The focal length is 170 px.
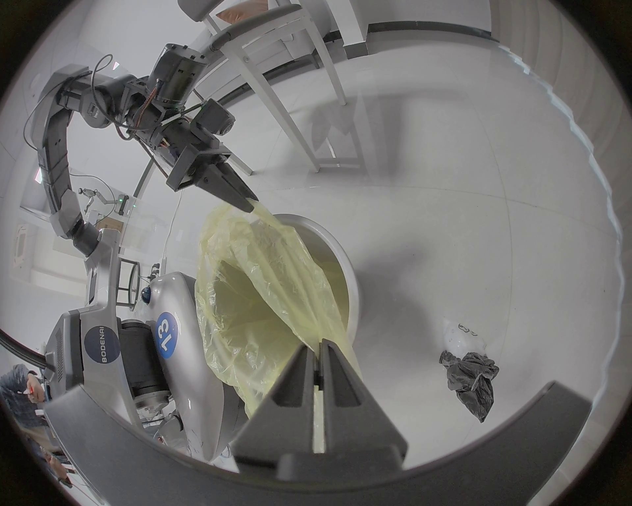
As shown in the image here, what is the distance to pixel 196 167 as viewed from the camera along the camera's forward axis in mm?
145

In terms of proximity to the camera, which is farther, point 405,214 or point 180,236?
point 180,236

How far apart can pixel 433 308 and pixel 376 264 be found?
0.526 feet

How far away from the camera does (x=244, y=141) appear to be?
0.78 m

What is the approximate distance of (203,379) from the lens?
0.23m

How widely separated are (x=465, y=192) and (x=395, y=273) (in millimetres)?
277

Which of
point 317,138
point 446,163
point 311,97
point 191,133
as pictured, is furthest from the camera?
point 311,97

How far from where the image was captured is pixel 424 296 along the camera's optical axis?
32.2 centimetres

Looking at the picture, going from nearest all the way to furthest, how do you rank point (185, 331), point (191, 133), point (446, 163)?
point (191, 133), point (185, 331), point (446, 163)

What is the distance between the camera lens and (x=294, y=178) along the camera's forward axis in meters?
0.55

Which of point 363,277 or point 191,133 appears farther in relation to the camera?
point 363,277

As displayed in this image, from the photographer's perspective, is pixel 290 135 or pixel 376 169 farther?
pixel 376 169

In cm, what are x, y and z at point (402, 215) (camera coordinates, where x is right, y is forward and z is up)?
(21.2, 38.0, 9.2)

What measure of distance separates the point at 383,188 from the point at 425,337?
37.2 cm

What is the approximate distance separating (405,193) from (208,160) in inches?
16.65

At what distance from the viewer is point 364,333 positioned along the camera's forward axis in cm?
35.6

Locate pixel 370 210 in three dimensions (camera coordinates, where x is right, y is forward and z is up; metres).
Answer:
(0.142, 0.418, 0.113)

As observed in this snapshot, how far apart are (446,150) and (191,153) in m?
0.58

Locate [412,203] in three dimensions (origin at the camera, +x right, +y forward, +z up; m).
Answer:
(0.242, 0.375, 0.124)

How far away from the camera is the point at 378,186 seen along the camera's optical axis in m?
0.42

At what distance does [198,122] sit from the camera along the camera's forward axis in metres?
0.13

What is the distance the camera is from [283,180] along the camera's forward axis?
0.57m

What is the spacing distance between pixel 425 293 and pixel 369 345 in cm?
17.0
